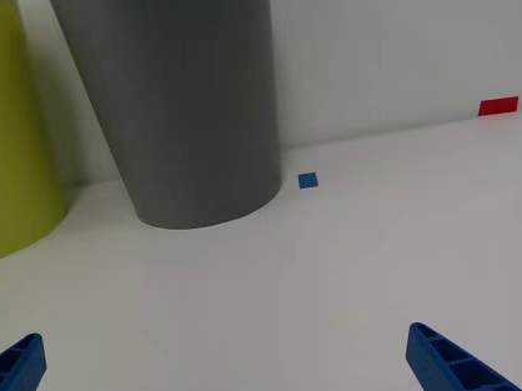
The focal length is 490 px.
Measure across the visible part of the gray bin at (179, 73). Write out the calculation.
Physical size ≈ 16.4 cm
Edge pixels: (94, 106), (273, 71)
Size in the image = √((273 − 94)² + (106 − 71)²) = 182 px
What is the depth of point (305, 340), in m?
0.294
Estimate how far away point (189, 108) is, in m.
0.406
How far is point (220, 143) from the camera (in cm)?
42.5
